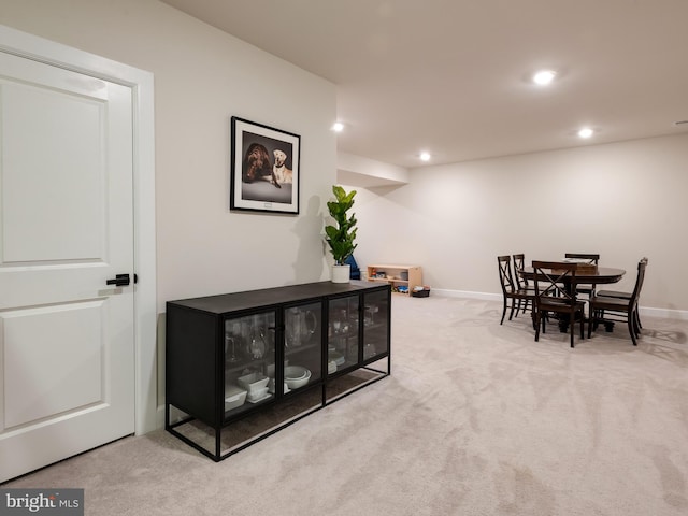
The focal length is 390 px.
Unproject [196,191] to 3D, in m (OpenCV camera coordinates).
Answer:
(-0.92, -0.41, 2.42)

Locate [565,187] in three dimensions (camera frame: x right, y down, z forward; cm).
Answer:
(342, -108, 596)

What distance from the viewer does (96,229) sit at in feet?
6.63

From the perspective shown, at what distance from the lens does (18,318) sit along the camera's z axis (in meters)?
1.79

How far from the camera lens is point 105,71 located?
2.01m

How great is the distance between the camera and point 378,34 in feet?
8.73

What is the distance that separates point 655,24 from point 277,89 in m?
2.57

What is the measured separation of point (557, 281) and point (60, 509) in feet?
14.2

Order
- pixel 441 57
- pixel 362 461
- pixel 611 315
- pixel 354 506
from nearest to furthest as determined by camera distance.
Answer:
pixel 354 506
pixel 362 461
pixel 441 57
pixel 611 315

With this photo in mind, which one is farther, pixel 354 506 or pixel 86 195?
pixel 86 195

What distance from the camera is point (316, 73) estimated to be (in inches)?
127

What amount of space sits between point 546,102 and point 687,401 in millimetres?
2891

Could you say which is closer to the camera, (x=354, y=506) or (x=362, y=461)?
(x=354, y=506)

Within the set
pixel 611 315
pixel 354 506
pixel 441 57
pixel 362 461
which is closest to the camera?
pixel 354 506

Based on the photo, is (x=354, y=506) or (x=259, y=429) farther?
(x=259, y=429)

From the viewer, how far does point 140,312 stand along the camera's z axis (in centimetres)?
217

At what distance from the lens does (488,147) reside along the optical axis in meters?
5.93

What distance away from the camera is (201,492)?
5.57 feet

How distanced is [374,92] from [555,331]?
11.3 ft

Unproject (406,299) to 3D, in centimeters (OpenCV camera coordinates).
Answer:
(113, 74, 693)

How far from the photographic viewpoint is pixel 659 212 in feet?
17.4

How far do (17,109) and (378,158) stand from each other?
5.51 metres

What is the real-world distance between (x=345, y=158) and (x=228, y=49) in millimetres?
3805
